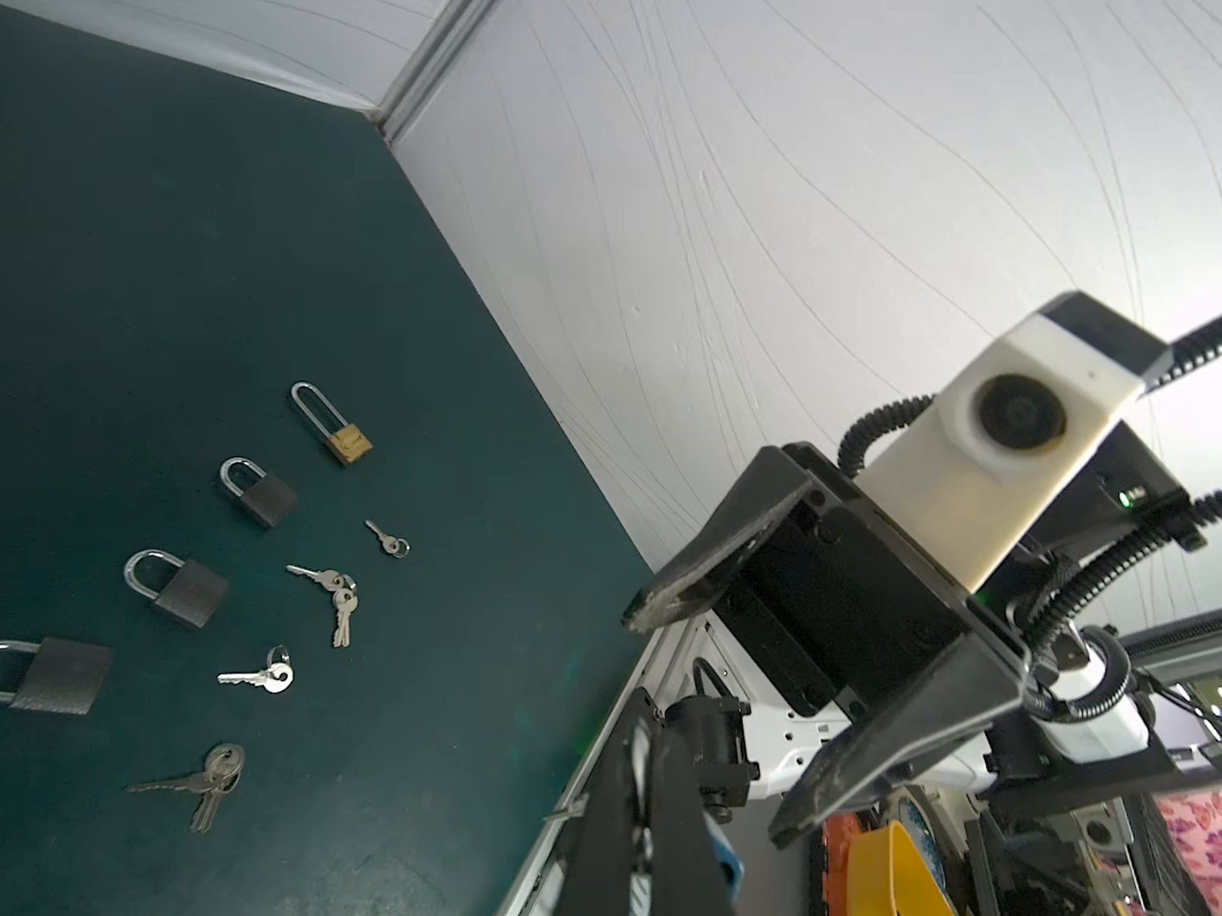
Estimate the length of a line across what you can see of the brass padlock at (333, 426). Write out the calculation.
Actual span ≈ 7.9 cm
Opposite edges: (297, 382), (359, 458)
Span in pixels = √((359 − 297)² + (458 − 382)²) = 98 px
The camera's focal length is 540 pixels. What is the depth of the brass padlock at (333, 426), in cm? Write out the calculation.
Depth = focal length × actual span / span in pixels = 540 × 7.9 / 98 = 43.5 cm
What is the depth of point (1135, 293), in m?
0.524
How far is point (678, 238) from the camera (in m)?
0.661
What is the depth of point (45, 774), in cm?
25.9
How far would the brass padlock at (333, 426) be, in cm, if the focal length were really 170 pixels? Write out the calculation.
Depth = focal length × actual span / span in pixels = 170 × 7.9 / 98 = 13.7 cm
